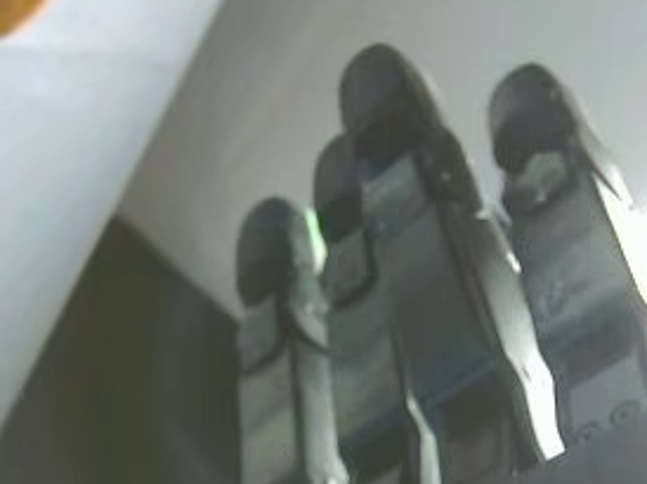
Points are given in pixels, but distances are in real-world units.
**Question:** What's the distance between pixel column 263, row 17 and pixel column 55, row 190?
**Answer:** Going straight from pixel column 263, row 17 to pixel column 55, row 190 covers 22.3 cm.

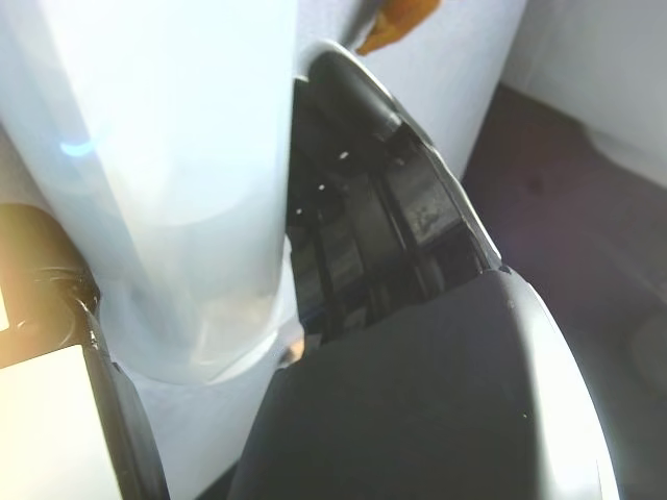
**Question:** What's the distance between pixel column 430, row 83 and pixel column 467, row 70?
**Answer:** Going straight from pixel column 430, row 83 to pixel column 467, row 70 covers 6.0 cm.

